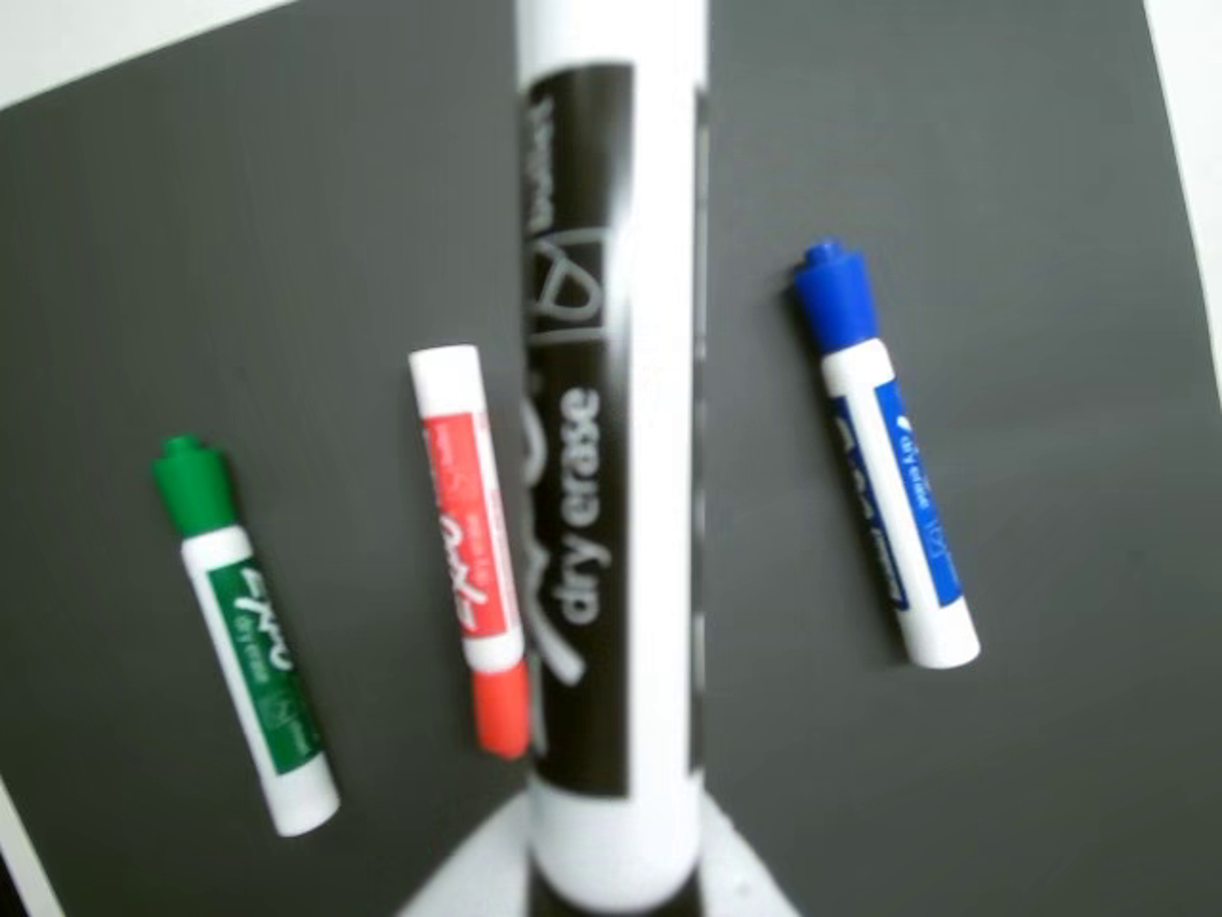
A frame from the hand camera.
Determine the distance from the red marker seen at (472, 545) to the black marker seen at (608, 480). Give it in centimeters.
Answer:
I'd say 13.2cm.
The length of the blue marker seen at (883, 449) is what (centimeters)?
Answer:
Best guess, 12.1cm.
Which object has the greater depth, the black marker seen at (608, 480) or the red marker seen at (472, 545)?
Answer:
That's the red marker.
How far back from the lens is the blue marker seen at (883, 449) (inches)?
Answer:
Approximately 7.0in.
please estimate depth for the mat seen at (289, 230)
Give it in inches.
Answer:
7.7in from the camera.
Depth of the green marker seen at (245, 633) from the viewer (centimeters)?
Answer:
That's 19.5cm.
